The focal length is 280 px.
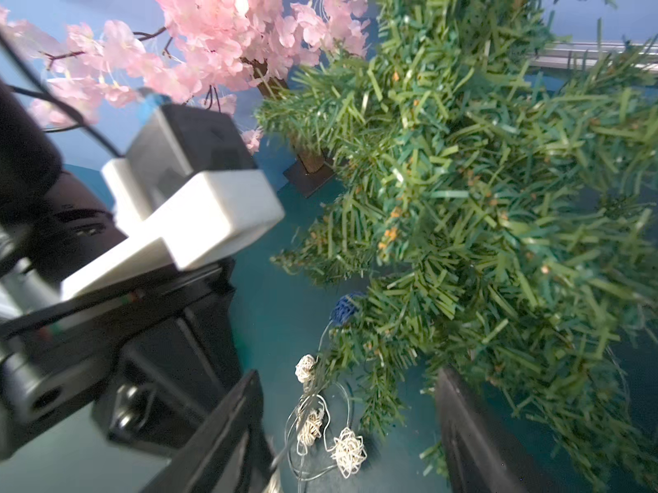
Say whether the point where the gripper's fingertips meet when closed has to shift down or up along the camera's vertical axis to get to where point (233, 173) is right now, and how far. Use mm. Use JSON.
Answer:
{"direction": "up", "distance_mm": 70}

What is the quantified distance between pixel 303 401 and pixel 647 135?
389 millimetres

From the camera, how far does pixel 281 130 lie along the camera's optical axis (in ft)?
0.470

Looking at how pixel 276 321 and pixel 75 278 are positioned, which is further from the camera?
pixel 276 321

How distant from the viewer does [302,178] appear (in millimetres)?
659

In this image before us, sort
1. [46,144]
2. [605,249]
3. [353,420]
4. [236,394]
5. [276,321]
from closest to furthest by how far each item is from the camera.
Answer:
[236,394], [605,249], [46,144], [353,420], [276,321]

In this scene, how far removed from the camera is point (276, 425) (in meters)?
0.376

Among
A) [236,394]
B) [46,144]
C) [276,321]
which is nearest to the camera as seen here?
[236,394]

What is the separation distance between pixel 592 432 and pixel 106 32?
0.501 metres

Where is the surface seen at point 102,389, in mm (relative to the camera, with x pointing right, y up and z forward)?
(-99, -59, 130)

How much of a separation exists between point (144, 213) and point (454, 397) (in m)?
0.118

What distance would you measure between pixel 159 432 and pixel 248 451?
0.247 ft

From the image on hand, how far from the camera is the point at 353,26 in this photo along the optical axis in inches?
13.88

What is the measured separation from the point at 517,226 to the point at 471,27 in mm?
82

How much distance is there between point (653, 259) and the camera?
0.397 ft

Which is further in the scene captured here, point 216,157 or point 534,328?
point 534,328

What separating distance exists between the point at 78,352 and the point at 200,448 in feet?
0.230

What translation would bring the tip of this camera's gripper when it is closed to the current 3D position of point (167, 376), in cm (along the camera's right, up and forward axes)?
(-7.3, -0.5, 2.5)

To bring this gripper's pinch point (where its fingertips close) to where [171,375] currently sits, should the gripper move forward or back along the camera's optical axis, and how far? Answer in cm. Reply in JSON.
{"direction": "forward", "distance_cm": 2.6}

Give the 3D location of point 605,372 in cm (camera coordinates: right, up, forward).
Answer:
(13.4, -5.7, 13.0)

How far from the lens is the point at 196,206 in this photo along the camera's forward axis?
8.8 centimetres

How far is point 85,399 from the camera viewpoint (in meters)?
0.124

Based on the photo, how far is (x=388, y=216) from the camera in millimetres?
122

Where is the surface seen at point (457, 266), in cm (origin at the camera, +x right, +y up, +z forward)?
(7.3, -1.0, 15.4)

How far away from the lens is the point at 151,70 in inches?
12.38

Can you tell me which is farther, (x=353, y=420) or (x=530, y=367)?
(x=353, y=420)

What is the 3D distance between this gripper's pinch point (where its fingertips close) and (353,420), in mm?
284
